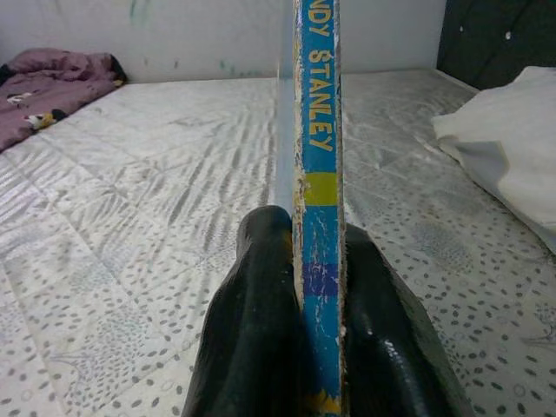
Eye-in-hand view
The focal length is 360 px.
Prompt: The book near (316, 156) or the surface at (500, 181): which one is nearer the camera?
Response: The book near (316, 156).

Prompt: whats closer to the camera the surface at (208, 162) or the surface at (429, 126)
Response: The surface at (208, 162).

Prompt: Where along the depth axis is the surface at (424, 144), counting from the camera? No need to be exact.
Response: 79 cm.

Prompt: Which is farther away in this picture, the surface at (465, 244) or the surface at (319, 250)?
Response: The surface at (465, 244).

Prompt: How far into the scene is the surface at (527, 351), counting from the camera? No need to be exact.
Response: 34 cm.

